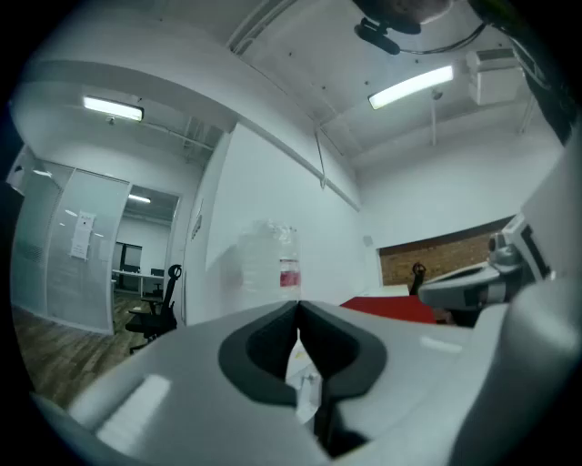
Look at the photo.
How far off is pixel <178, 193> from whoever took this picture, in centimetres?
~183.1 centimetres.
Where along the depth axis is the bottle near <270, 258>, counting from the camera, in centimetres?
~47.7 centimetres.
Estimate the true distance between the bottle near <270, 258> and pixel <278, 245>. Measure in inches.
~2.3 inches.
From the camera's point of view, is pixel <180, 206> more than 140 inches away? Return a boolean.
False
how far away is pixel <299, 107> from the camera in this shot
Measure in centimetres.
~148.2 centimetres.
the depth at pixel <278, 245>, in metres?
~0.496 metres.
